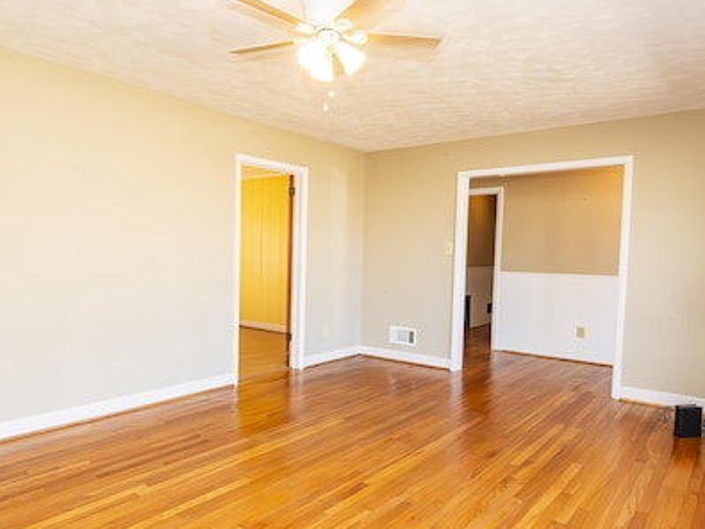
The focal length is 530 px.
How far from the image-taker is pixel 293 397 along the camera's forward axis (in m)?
4.41

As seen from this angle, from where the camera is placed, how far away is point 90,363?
3693 millimetres

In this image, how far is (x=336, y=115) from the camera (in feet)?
15.0

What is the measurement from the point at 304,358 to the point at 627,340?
9.91 ft

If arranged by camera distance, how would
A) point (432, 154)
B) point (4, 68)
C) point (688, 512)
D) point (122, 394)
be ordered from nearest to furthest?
point (688, 512), point (4, 68), point (122, 394), point (432, 154)

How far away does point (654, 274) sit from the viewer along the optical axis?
4402 mm

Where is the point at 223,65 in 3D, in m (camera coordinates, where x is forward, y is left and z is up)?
(3.40, 0.82, 1.25)

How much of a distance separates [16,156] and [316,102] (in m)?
2.11

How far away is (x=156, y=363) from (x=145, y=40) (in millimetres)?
2346

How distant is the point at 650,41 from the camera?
2958 mm

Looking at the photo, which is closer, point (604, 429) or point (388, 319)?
point (604, 429)

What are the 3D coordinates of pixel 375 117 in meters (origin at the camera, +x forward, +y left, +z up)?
(4.60, -0.19, 1.25)

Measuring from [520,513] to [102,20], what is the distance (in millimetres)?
3243

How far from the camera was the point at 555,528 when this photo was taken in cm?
237

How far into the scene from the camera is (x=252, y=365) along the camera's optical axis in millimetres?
5530

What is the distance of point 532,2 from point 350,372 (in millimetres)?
3776

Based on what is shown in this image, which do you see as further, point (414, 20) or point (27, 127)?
point (27, 127)

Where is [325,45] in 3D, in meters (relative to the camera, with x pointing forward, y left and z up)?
(2.57, 0.13, 1.03)

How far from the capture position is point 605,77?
3.53 metres

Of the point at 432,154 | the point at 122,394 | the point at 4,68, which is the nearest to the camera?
the point at 4,68

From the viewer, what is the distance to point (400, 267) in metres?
5.98

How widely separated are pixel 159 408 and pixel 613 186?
5278 mm
